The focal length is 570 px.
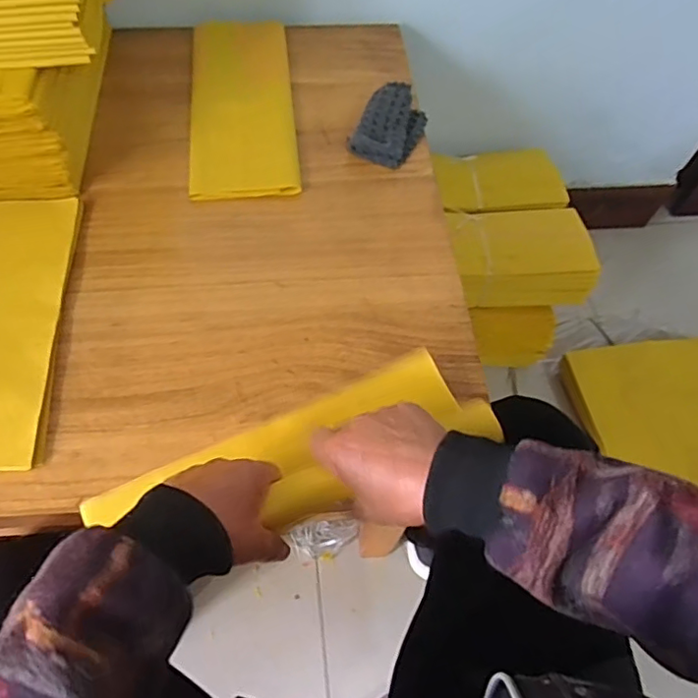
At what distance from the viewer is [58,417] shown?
1.554 ft

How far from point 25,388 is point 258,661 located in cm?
55.1

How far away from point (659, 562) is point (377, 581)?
62.9 cm

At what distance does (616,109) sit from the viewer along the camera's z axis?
3.491ft

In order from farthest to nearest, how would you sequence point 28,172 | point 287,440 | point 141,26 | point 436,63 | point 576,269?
point 436,63, point 576,269, point 141,26, point 28,172, point 287,440

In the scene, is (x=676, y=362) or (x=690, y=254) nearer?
(x=676, y=362)

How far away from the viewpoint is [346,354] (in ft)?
1.74

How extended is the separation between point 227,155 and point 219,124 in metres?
0.05

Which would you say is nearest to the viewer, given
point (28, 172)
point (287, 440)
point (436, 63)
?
point (287, 440)

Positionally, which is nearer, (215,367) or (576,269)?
(215,367)

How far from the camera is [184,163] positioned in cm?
62.9

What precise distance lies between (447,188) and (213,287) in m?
0.52

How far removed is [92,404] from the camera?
48.1 centimetres

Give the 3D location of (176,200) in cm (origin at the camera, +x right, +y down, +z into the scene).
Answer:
(-18.8, -16.2, 60.4)

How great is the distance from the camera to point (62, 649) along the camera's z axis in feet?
0.81

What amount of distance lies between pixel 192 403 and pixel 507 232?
0.57 meters

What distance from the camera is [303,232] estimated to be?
597 mm

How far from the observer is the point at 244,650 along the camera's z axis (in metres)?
0.81

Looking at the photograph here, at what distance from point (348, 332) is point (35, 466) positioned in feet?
0.97

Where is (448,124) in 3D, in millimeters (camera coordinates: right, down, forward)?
(169, -386, 992)

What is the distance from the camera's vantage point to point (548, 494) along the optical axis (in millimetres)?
314

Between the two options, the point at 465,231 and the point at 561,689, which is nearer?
the point at 561,689

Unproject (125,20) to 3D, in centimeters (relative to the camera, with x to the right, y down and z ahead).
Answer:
(-30.1, -44.1, 74.3)
